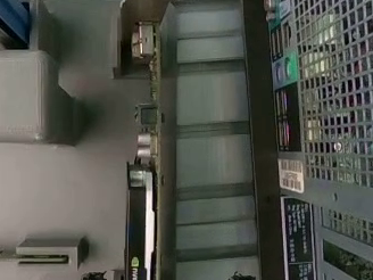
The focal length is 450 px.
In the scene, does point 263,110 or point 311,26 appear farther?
point 263,110

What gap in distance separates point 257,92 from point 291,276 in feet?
0.37

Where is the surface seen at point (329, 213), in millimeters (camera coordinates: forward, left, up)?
(265, -82, -42)

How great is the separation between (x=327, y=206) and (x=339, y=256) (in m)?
0.06

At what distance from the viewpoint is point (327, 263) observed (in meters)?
0.27

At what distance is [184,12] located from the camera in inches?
11.44

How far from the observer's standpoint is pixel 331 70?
202 millimetres

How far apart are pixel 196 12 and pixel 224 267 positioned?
0.538ft

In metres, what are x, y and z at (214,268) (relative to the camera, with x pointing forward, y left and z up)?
(0.289, -0.018, -0.083)

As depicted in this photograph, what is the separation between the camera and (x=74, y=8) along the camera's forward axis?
0.907 feet

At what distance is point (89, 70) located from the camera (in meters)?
0.28

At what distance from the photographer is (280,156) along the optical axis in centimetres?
27.2

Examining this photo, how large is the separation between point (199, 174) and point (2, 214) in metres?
0.13

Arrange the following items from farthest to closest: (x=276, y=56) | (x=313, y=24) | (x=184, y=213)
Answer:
1. (x=184, y=213)
2. (x=276, y=56)
3. (x=313, y=24)

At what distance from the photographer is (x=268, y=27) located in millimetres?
276

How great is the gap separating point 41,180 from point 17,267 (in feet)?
0.18

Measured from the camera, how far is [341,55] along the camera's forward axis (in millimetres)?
192

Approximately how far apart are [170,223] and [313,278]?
0.306 ft

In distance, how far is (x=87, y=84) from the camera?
27.7 cm

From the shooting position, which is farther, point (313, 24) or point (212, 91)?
point (212, 91)

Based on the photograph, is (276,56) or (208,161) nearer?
(276,56)

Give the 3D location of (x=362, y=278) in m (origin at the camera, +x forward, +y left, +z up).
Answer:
(0.218, -0.083, -0.066)

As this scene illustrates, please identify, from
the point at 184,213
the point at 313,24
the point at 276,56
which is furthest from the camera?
the point at 184,213
